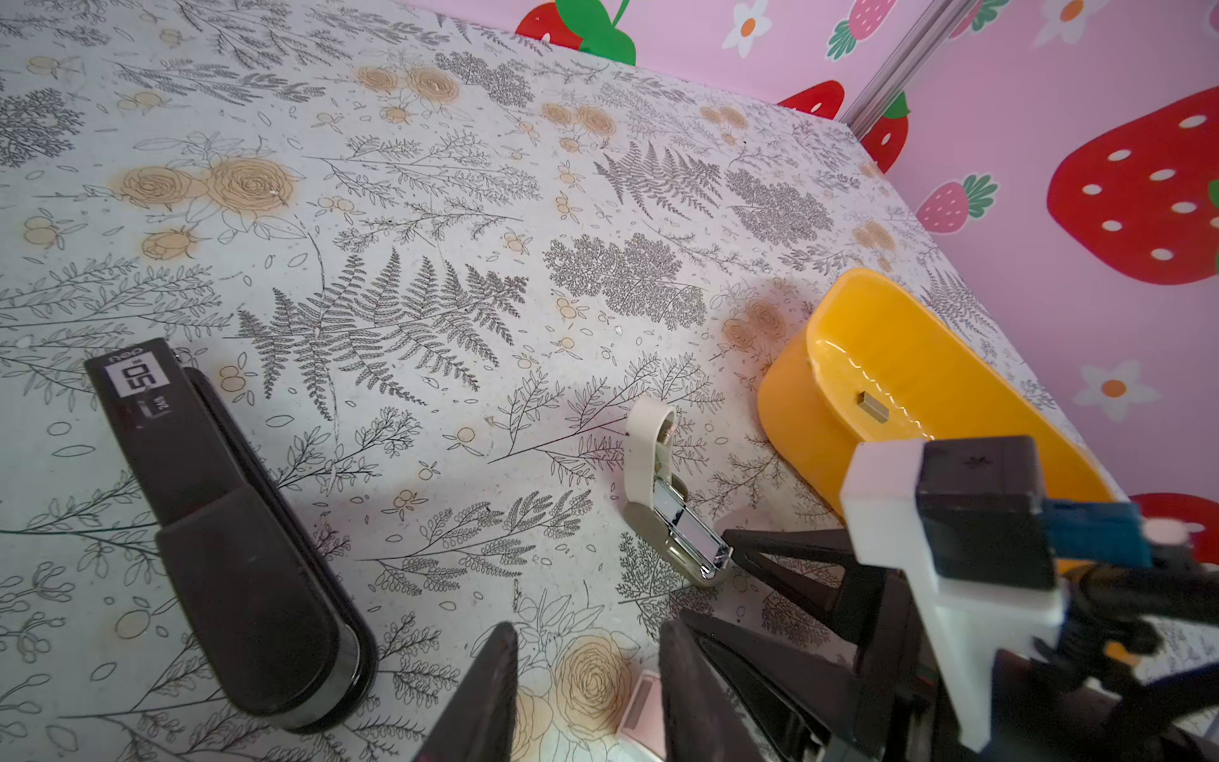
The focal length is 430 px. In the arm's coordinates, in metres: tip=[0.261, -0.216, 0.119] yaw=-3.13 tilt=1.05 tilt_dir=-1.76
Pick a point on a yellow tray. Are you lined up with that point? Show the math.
Yellow tray: pixel (791, 389)
Going straight down, the gripper lands at: (501, 664)
Error right in the image ≈ 0.157 m
Error up in the image ≈ 0.135 m
Image right, in the arm's axes = (cos(yaw), sin(yaw)) = (cos(-3.13), sin(-3.13)) = (-1.000, -0.012)
Image up, in the arm's axes = (-sin(yaw), cos(yaw)) = (0.012, -1.000)
Move = error right × image right + error up × image up = 0.157 × (-1.000, -0.012) + 0.135 × (0.012, -1.000) = (-0.155, -0.137) m
New position = tip + move = (0.261, -0.216) + (-0.155, -0.137) = (0.106, -0.353) m
Distance to move = √((-0.155)² + (-0.137)²) = 0.207 m
Lined up (within 0.02 m)? 0.207 ≥ 0.02, so no
